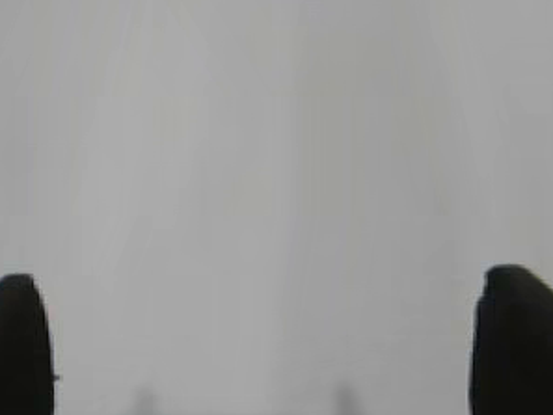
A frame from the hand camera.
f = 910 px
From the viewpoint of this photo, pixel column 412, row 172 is 34.6 cm away.
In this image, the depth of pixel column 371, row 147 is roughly 35.2 cm.
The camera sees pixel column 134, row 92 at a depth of 36.7 cm.
